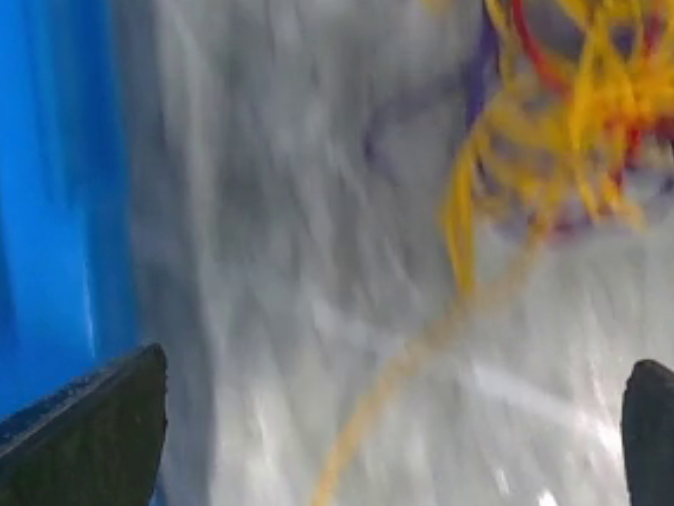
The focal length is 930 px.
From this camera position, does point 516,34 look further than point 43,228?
Yes

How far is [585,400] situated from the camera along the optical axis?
23.3 centimetres

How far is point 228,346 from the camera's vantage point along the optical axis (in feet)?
0.773

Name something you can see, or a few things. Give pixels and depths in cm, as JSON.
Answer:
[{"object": "blue bin", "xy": [34, 5], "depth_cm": 17.6}]

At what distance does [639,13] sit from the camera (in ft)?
0.689

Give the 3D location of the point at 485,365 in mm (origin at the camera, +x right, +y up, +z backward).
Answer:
(38, -29, -233)

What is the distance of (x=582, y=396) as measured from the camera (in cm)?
23.3

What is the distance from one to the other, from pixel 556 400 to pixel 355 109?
0.090 m

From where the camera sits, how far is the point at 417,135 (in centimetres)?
22.8

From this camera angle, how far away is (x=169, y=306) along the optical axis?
23.5cm

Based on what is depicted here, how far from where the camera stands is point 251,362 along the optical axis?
9.29 inches

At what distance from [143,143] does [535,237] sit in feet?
0.325

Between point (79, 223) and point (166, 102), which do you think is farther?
point (166, 102)

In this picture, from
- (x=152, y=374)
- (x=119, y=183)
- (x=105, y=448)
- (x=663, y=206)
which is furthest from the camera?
(x=663, y=206)

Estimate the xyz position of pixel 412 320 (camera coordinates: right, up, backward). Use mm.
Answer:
(19, -17, -233)

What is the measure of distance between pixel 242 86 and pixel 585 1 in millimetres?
85

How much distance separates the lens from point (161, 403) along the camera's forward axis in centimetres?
15.2

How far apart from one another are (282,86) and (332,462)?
0.313 ft
